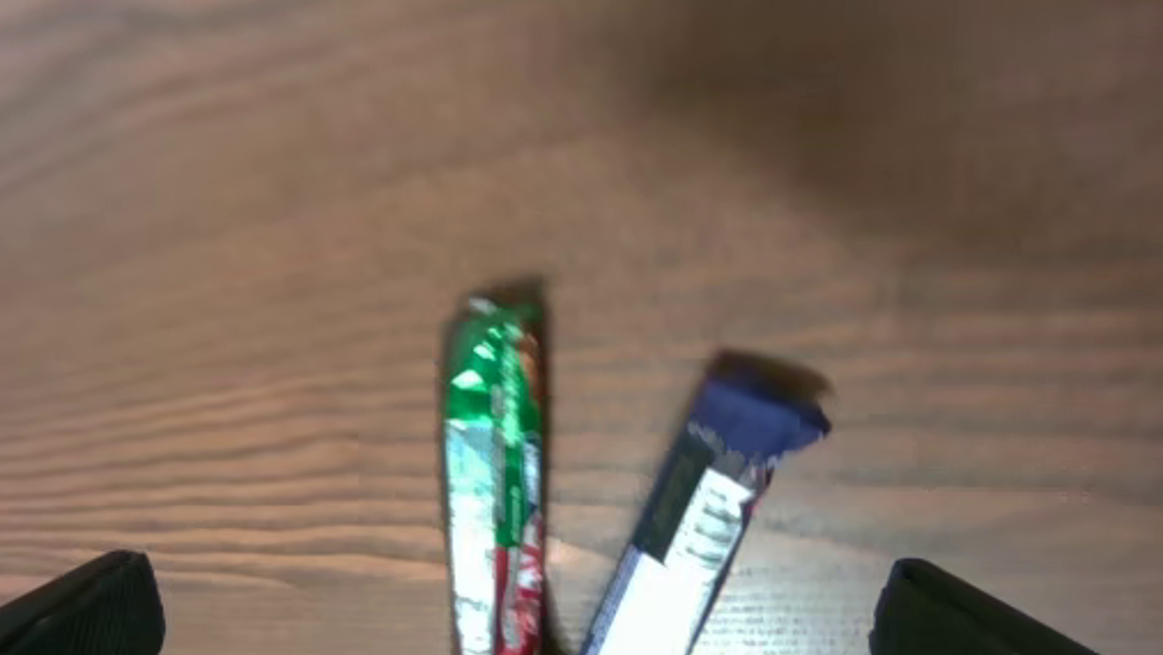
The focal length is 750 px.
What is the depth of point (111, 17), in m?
0.330
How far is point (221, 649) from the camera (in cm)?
30.6
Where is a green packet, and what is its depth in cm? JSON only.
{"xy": [493, 375], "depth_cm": 23.3}
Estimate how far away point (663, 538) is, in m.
0.211
